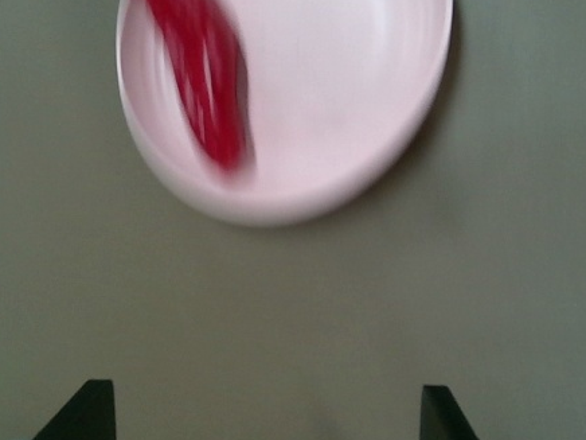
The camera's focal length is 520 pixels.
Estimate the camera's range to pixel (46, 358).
The depth is 0.37m.

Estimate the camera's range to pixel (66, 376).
The depth is 0.37m.

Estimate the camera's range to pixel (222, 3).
The depth is 0.31m.

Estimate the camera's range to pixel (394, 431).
The depth is 0.28m.

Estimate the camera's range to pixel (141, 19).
The depth is 0.32m.

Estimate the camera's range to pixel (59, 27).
The depth is 0.37m.

